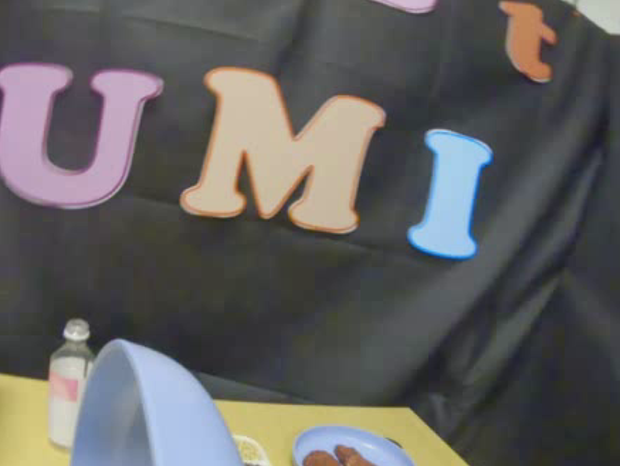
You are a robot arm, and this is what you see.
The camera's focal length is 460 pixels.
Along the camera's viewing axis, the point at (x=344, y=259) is 100 centimetres out.
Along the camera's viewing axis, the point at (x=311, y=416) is 82 centimetres out.
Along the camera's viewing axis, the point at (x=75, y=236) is 79 centimetres out.
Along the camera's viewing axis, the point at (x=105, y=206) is 81 centimetres out.
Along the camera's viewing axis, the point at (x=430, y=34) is 99 centimetres out.
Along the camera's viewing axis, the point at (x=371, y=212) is 100 centimetres out.
